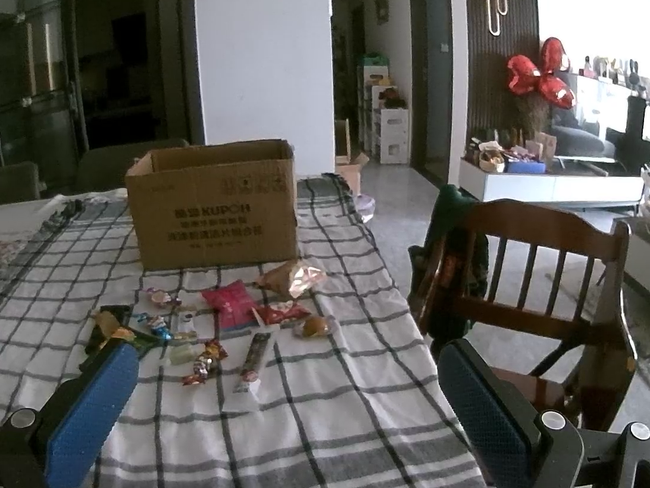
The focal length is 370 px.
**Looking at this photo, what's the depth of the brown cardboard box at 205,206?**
Roughly 18.9 inches

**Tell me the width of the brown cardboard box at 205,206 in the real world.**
Roughly 8.9 inches

